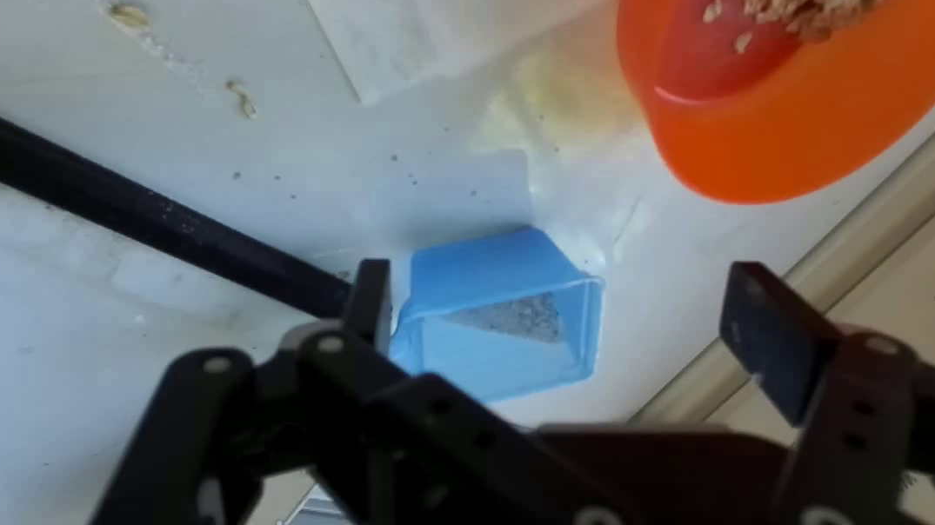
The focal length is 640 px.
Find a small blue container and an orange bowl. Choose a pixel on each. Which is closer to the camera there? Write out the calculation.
Small blue container: at (498, 323), depth ≈ 28.5 cm
Orange bowl: at (765, 135), depth ≈ 24.4 cm
Compare the depths: 24.4 < 28.5
Closer: orange bowl
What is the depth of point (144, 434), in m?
0.09
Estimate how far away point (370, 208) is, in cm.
24.9
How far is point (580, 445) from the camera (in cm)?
9.1
